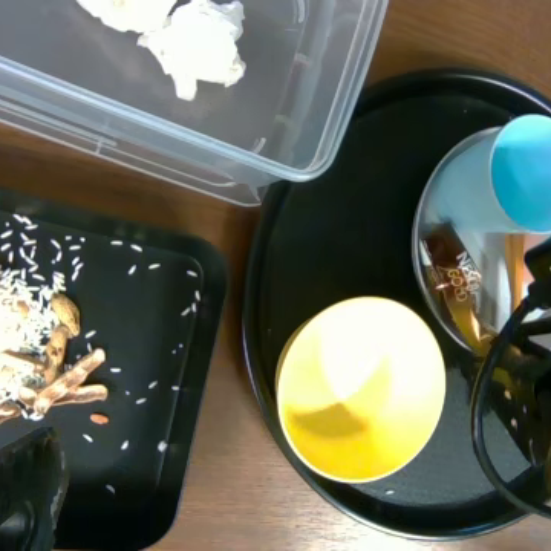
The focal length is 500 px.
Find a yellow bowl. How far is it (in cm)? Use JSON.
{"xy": [361, 366], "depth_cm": 36.8}
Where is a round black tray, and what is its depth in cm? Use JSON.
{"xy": [331, 250], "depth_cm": 36.5}
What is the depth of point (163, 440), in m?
0.326
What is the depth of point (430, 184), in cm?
36.7
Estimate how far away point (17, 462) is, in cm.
8.1
